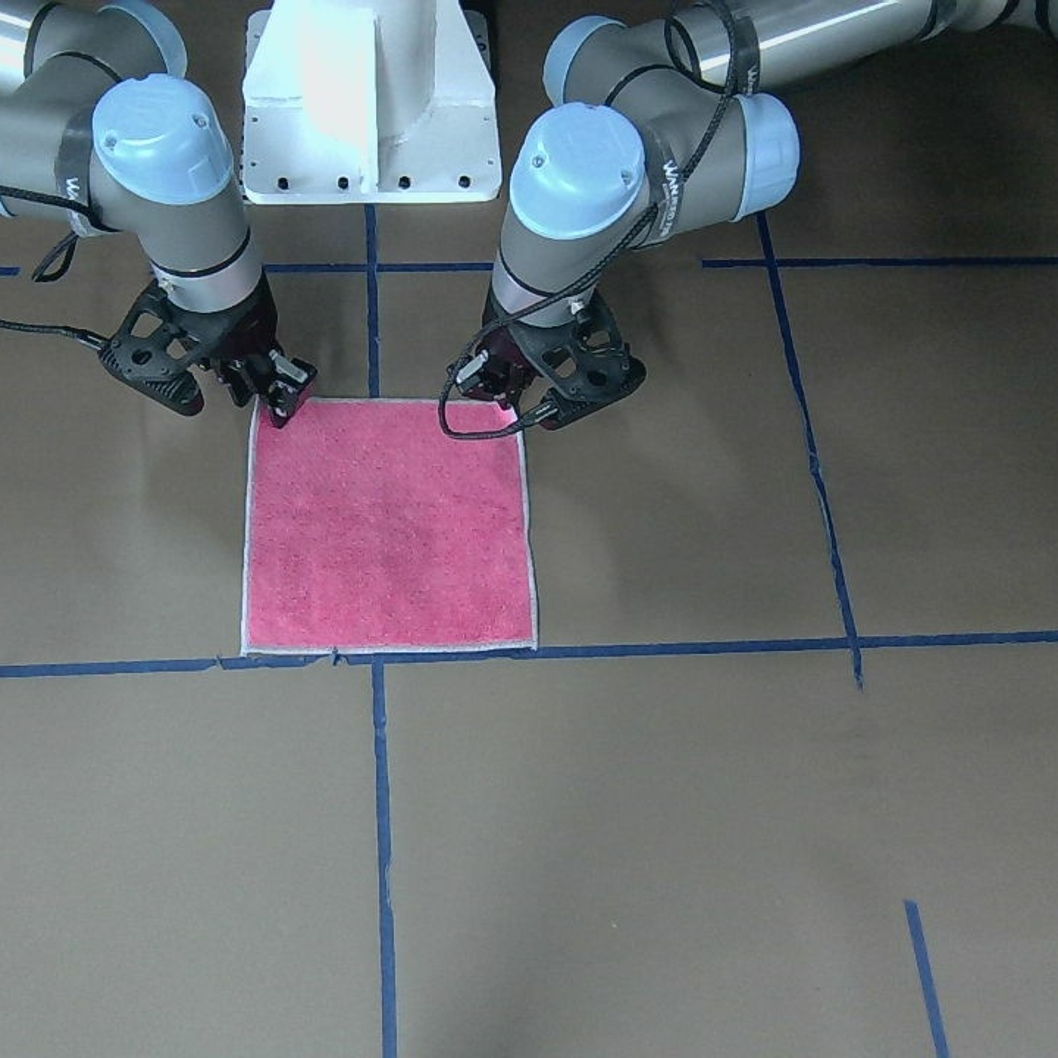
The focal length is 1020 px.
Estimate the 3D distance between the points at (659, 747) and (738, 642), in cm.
11.5
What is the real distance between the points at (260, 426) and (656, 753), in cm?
43.8
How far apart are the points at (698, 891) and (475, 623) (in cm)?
26.8
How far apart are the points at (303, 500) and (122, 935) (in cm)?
36.9
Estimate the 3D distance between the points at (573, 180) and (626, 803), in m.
0.464
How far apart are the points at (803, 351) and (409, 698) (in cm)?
50.6
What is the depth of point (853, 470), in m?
0.923
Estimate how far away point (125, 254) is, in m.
0.982
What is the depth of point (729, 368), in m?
0.967
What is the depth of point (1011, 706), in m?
0.842
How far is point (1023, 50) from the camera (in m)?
1.157
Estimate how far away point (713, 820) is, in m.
0.789
